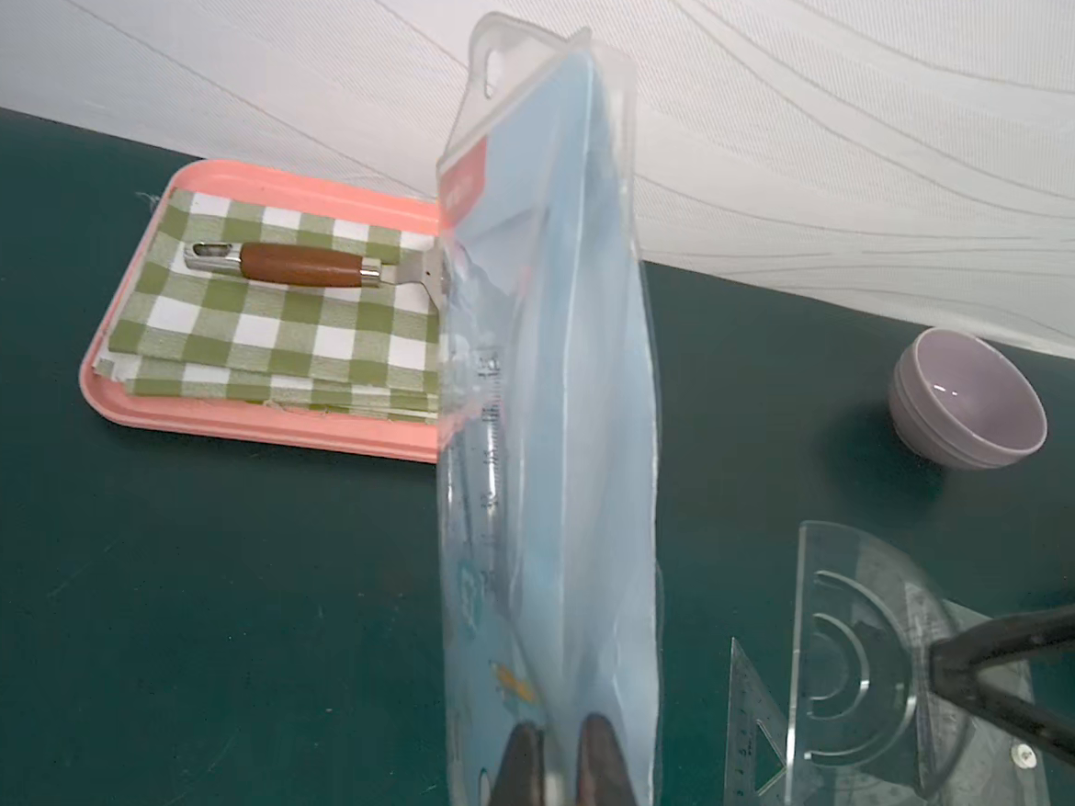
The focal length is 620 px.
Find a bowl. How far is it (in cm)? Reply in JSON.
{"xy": [961, 387], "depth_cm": 51.3}
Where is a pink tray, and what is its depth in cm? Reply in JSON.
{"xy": [220, 176], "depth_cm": 45.4}
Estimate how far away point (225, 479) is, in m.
0.348
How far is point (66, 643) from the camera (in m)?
0.288
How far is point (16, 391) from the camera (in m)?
0.342
